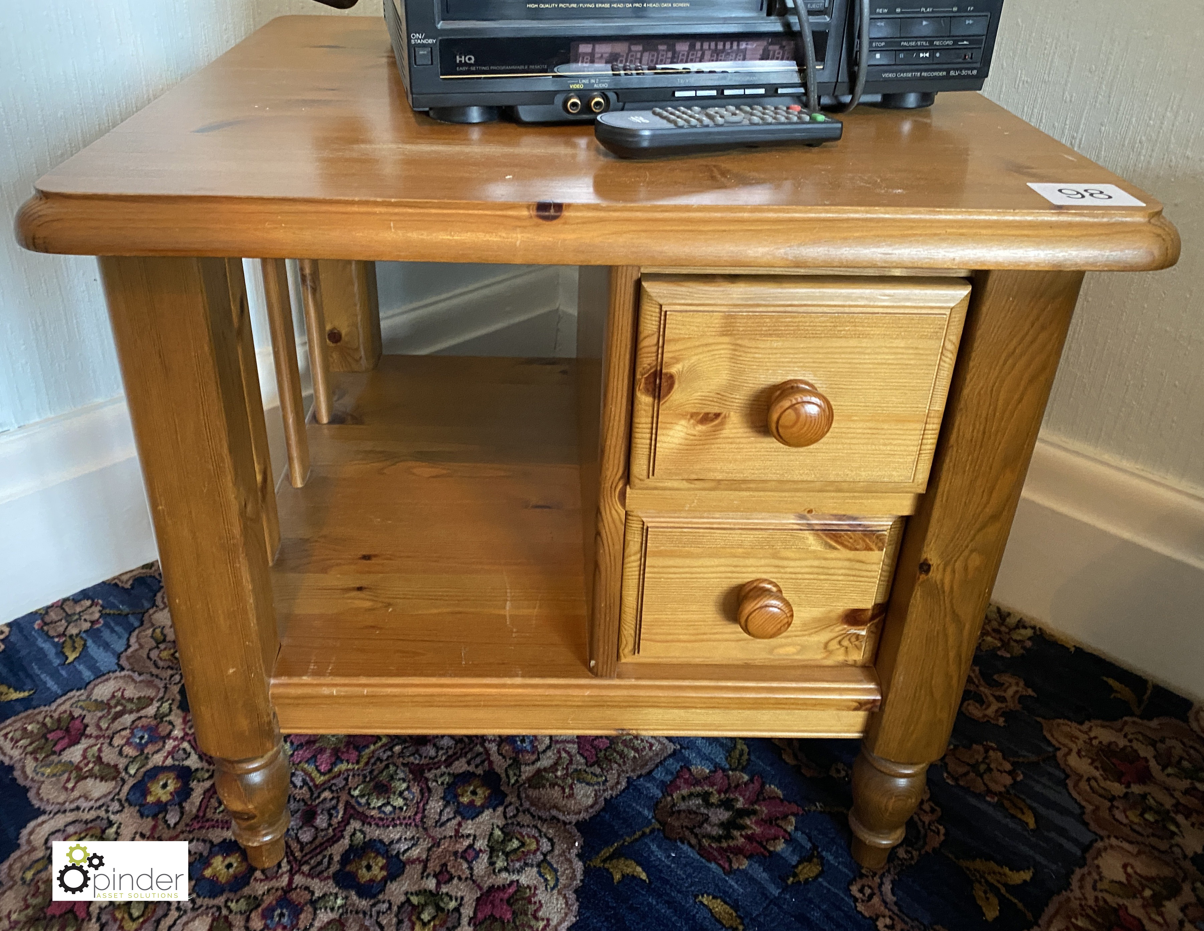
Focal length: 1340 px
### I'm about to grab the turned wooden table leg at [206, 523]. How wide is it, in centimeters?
~6.6 cm

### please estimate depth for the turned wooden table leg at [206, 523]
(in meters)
~0.863 m

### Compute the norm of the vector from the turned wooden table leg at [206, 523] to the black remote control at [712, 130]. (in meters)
~0.410 m

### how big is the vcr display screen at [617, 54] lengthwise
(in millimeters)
~263 mm

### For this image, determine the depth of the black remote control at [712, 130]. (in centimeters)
~84.5 cm

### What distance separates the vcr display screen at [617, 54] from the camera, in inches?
~36.1 in

